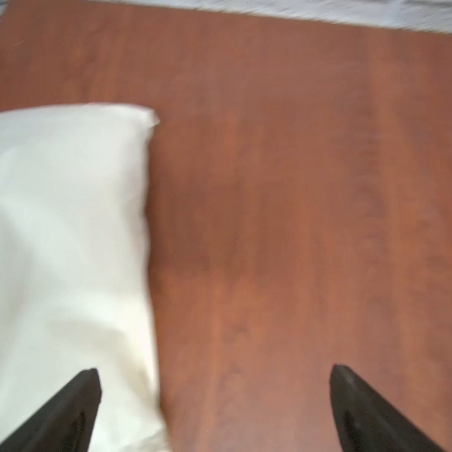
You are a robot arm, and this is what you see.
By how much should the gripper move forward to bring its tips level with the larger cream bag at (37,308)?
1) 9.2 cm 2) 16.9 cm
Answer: 1
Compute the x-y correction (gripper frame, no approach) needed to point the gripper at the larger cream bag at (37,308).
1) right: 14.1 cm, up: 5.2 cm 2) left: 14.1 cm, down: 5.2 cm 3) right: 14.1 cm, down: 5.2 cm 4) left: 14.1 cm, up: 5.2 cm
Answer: 2
